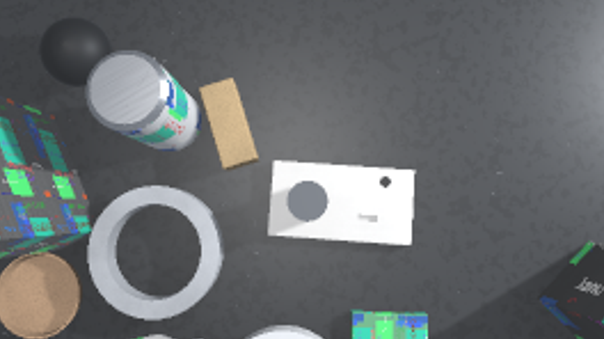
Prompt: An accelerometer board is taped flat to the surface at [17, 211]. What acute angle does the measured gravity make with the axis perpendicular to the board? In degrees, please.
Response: 90°

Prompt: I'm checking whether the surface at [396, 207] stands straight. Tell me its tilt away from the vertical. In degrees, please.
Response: 90°

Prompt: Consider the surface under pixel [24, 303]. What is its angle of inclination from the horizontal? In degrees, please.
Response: 0°

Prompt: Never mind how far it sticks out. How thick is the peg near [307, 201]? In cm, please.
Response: 3.1 centimetres

